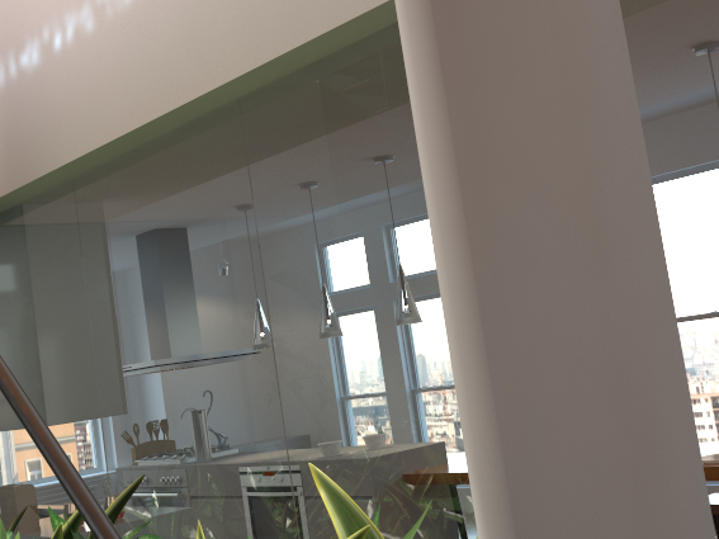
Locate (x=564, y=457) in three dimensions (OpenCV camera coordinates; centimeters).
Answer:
(27, 25, 149)

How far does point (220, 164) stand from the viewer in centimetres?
372

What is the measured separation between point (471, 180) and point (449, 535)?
168 cm

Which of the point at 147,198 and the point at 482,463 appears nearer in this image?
the point at 482,463

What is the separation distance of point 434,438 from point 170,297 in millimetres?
1353

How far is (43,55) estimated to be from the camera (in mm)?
4333

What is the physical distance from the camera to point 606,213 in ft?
4.99

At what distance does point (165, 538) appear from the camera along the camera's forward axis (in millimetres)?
4120

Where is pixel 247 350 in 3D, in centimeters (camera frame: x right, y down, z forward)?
(-36, 26, 366)

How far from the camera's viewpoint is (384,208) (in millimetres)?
3124

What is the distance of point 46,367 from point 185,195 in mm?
1345

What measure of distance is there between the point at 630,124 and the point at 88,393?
336 cm

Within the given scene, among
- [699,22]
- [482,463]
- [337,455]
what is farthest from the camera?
[699,22]

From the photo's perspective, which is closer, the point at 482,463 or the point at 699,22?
the point at 482,463

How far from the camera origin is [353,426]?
328cm

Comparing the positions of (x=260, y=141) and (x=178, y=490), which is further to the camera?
(x=178, y=490)

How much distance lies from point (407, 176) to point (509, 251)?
5.07 ft

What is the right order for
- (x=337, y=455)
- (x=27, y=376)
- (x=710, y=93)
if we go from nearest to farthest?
(x=337, y=455) → (x=27, y=376) → (x=710, y=93)

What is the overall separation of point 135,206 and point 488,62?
2.81 metres

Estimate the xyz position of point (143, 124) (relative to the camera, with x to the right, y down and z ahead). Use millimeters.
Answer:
(-734, -492, 3794)

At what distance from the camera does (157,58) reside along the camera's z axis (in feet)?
12.1

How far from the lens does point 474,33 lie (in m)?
1.55

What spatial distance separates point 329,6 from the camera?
3.03 m
